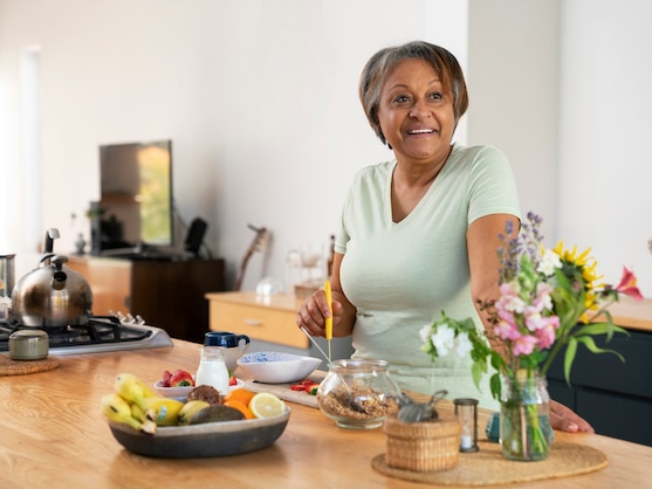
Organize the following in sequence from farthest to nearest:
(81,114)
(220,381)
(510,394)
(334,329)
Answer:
(81,114) > (334,329) > (220,381) > (510,394)

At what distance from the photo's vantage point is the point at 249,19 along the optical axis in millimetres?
5591

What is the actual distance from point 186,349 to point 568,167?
83.4 inches

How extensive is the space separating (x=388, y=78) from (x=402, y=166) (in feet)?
0.67

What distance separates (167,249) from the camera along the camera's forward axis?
6175 mm

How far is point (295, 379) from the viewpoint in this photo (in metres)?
2.08

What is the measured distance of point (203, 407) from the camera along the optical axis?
1.54 metres

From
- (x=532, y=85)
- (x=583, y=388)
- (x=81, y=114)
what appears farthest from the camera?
(x=81, y=114)

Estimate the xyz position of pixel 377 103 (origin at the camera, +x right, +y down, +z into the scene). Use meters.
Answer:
(0.12, -0.33, 2.27)

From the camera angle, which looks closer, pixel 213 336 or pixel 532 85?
pixel 213 336

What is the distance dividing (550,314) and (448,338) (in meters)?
0.16

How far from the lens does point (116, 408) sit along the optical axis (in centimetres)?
151

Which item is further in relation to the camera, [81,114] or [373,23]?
[81,114]

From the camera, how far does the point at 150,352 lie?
8.62ft

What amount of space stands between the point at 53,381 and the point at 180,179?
4.20 metres

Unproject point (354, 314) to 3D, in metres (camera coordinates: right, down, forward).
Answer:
(0.07, 0.17, 2.38)

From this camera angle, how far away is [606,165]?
3.98 m

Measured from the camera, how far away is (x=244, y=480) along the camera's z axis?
140 centimetres

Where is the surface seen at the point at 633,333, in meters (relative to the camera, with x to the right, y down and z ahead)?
(1.01, 0.29, 3.18)

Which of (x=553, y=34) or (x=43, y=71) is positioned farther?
(x=43, y=71)

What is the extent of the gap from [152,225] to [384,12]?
219cm

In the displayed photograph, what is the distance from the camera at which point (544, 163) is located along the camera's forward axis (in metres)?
4.15

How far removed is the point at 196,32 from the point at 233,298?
2.11 m
